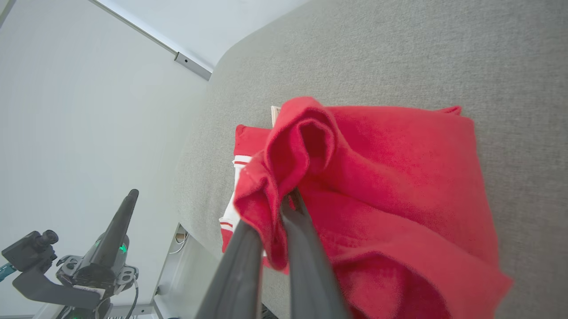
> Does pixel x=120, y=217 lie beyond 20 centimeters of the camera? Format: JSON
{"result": true}
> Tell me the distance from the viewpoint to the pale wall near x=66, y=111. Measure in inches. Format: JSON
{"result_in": 27.7}
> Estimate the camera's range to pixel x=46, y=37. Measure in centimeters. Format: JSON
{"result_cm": 63.0}
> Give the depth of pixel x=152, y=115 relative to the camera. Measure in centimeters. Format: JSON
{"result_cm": 86.8}
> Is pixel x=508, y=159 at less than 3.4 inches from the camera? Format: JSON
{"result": false}
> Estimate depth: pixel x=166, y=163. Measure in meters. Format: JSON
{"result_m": 0.913}
